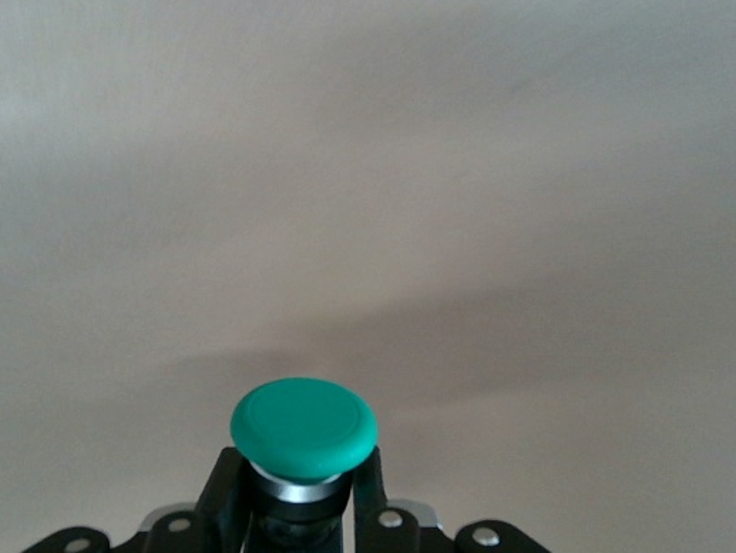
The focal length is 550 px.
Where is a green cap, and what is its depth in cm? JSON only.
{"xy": [306, 428], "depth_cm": 13.7}
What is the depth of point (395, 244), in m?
0.19
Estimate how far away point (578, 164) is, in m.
0.18
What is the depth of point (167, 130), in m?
0.17
